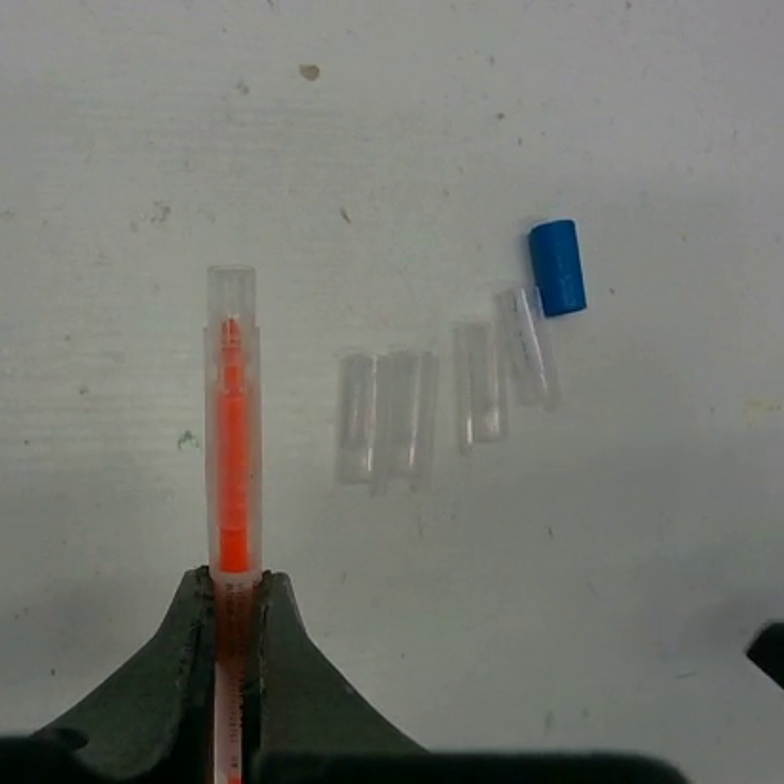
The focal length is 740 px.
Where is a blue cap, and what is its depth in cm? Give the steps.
Location: (555, 238)
Edge pixels: (550, 223), (563, 313)
Apparent size = sqrt((563 - 550)^2 + (313 - 223)^2) = 91 px
Actual size ≈ 3.1 cm
Depth = focal length * actual size / apparent size = 740 * 3.1 / 91 = 25.2 cm
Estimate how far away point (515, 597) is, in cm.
25.4
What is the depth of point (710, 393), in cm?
28.5
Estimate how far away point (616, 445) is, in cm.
27.0
